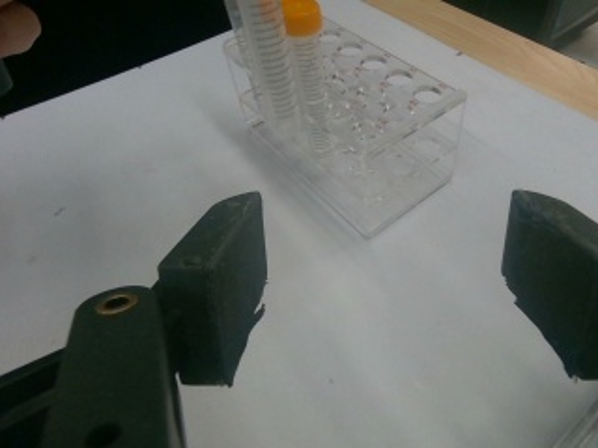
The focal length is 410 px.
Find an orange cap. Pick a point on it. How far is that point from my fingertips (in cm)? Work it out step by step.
Where the fingertips would meet: pixel (388, 247), depth ≈ 11.2 cm
Orange cap: pixel (309, 23), depth ≈ 20.1 cm
Ahead = object depth - fingertip depth = 20.1 - 11.2 = 8.9 cm
Right of the fingertips ≈ -3.2 cm
Down from the fingertips ≈ -10.6 cm
Total distance = √(ahead² + right² + down²) = √(8.9² + (-3.2)² + (-10.6)²) = 14.2 cm
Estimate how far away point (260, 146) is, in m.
0.323
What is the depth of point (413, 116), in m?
0.225
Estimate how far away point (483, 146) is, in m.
0.312
